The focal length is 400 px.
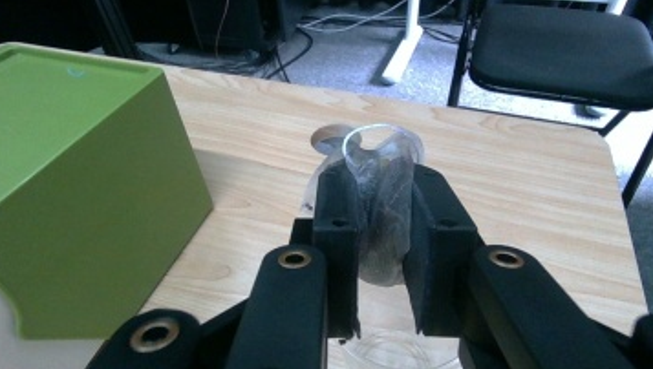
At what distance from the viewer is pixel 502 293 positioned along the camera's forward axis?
0.062 meters

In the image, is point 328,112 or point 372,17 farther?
point 372,17

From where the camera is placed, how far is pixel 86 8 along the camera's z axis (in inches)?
52.69

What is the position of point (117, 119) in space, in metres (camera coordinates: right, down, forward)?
(-0.114, -0.036, 0.220)

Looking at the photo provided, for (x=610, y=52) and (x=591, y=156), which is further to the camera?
(x=610, y=52)

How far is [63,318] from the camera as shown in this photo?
21.4 centimetres

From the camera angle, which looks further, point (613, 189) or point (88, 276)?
point (613, 189)

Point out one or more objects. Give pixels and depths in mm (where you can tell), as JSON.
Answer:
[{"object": "green box", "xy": [61, 172], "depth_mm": 194}, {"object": "thin clear plastic cup", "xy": [379, 225]}]

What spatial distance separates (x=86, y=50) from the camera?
4.652 ft

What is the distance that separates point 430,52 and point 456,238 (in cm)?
175.5

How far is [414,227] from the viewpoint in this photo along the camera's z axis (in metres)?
0.089

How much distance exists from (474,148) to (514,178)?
0.047 metres

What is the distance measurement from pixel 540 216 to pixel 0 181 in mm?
339

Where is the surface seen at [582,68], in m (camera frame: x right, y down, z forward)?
(0.509, -0.231, 0.767)

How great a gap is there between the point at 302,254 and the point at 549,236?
0.921ft

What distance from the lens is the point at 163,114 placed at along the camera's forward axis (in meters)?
0.253

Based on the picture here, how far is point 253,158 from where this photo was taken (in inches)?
14.90

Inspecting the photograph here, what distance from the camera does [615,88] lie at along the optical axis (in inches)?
28.27
